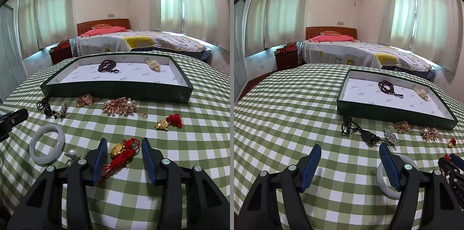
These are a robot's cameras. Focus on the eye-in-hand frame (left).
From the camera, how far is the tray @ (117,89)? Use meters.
0.181 meters.
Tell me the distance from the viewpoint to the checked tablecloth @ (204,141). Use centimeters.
11.0 centimeters.
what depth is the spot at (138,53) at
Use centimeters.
30.7 centimeters.
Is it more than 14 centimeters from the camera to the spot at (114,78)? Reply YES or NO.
YES.
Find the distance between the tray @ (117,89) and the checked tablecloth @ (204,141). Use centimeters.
16.0 centimeters.
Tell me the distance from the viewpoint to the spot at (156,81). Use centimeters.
23.0 centimeters.
